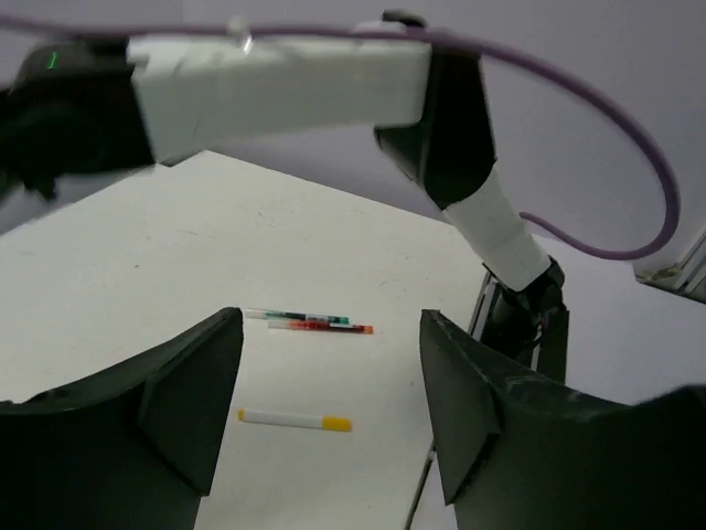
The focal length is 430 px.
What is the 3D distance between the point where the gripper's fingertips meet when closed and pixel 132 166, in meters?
0.160

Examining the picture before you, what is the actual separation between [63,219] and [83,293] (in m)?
0.205

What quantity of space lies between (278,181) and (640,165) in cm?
64.7

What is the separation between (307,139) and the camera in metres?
0.914

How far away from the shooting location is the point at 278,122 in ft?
0.873

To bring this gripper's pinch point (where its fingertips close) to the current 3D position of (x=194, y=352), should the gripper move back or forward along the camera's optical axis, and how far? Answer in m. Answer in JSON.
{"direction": "back", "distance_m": 0.046}

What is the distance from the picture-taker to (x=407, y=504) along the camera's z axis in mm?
418

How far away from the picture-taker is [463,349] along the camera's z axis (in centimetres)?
10.3

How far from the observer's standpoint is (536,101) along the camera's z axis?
0.700 m

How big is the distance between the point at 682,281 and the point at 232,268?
29.51 inches

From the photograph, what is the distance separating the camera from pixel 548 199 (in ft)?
2.544

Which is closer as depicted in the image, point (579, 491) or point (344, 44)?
point (579, 491)

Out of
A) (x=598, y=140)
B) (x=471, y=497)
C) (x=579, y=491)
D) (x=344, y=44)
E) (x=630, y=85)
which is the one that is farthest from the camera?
(x=598, y=140)

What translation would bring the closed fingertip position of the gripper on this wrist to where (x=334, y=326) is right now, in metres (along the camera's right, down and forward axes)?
(-0.008, 0.060, 0.438)

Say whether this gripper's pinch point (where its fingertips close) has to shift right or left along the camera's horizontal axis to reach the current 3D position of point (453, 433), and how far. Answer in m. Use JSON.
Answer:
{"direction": "right", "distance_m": 0.031}

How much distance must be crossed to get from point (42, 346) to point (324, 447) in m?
0.362

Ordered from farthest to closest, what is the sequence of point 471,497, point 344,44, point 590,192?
point 590,192 > point 344,44 > point 471,497

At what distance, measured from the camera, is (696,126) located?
62.9 centimetres

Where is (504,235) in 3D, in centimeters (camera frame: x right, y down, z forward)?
(15.5, -3.3, 42.0)

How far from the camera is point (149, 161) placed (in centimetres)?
24.1

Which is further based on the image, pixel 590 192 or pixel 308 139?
pixel 308 139

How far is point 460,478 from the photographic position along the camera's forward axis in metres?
0.095

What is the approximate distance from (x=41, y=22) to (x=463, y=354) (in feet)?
2.732

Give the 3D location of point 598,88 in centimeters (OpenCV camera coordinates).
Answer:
(38.8, -27.6, 65.5)

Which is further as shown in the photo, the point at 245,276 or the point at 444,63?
the point at 245,276

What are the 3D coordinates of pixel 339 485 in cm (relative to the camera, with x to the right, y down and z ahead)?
(-0.5, 21.3, 42.5)

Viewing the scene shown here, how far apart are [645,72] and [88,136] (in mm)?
728
